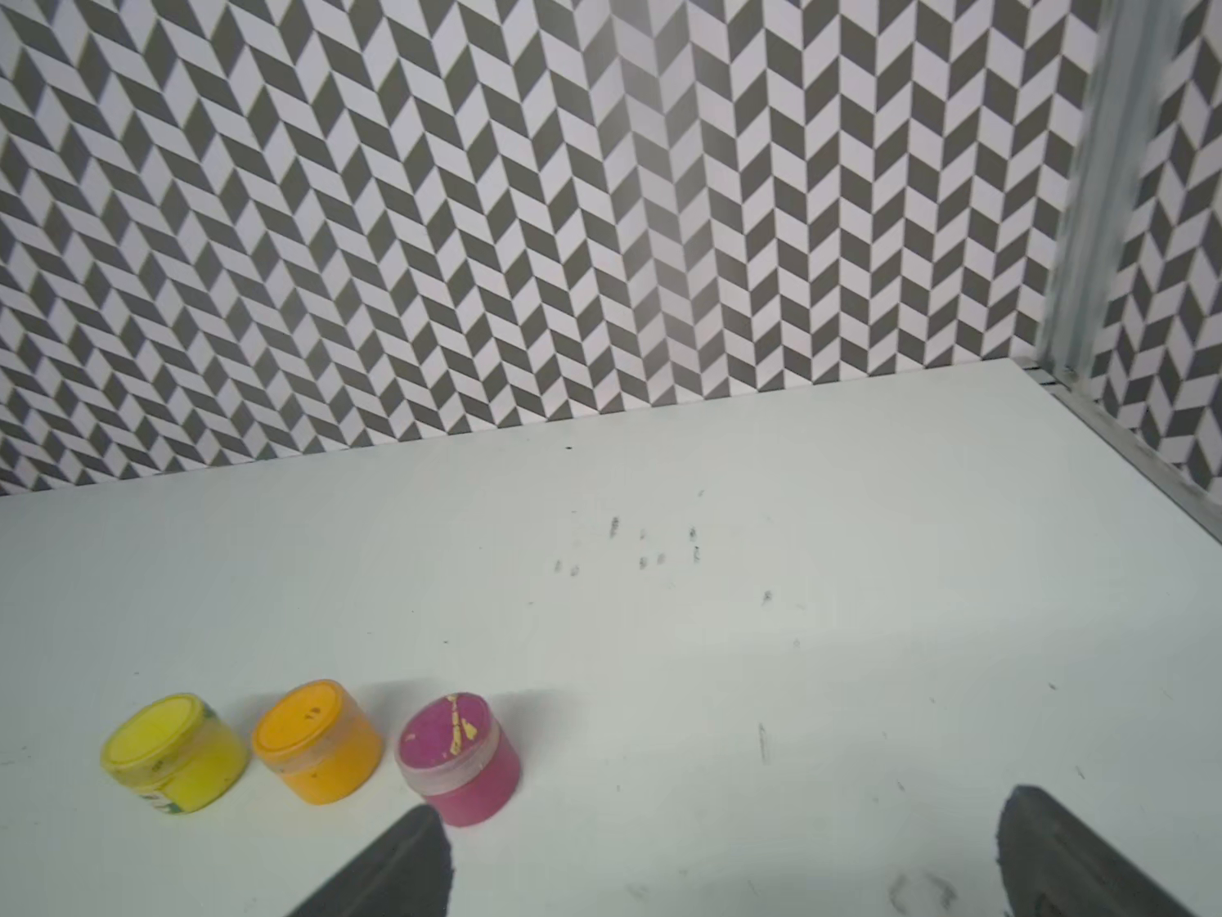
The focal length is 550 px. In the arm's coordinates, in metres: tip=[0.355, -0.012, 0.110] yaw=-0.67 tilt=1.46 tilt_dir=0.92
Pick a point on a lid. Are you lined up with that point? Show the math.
Lid: at (450, 729)
Going straight down, the gripper lands: below the picture
Error right in the picture ≈ -0.103 m
Error up in the picture ≈ 0.078 m
Picture right, in the arm's axes = (cos(yaw), sin(yaw)) = (cos(-0.67), sin(-0.67)) = (0.784, -0.621)
Picture up, in the arm's axes = (-sin(yaw), cos(yaw)) = (0.621, 0.784)
Move = error right × picture right + error up × picture up = -0.103 × (0.784, -0.621) + 0.078 × (0.621, 0.784) = (-0.032, 0.125) m
New position = tip + move = (0.355, -0.012) + (-0.032, 0.125) = (0.323, 0.113) m
Length of the move = √((-0.032)² + 0.125²) = 0.129 m
Lined up (within 0.02 m)? 0.129 ≥ 0.02, so no
